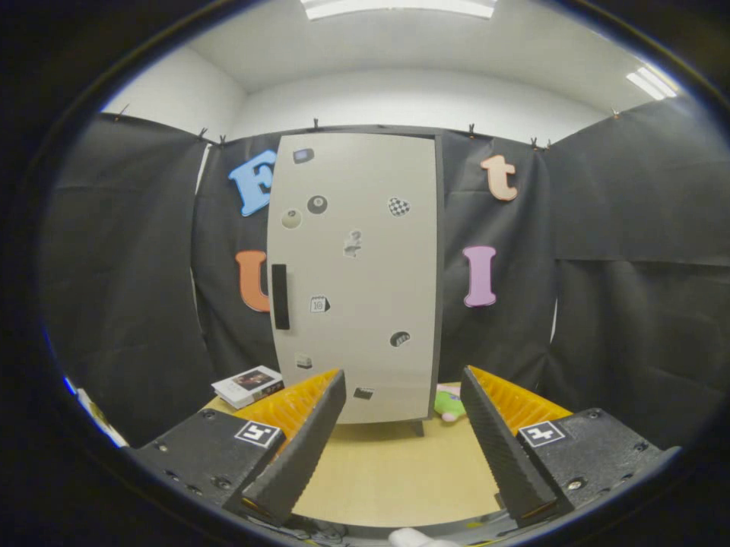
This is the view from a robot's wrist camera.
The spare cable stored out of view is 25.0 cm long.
Please tell me the depth of the surface at (x=549, y=263) as seen from the camera. (Unit: centimeters) Answer: Approximately 92.7 centimetres.
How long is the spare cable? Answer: 25.0 cm
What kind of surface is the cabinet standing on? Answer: A light wooden tabletop
From the camera, how far is the shut cabinet door at (x=353, y=281)? (Unit: centimeters) Answer: Approximately 42.7 centimetres.
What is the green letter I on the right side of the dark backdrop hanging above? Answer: The letter I is pinkish-purple, not green, and it hangs above the tabletop.
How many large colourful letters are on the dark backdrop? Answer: There are four large colourful letters.
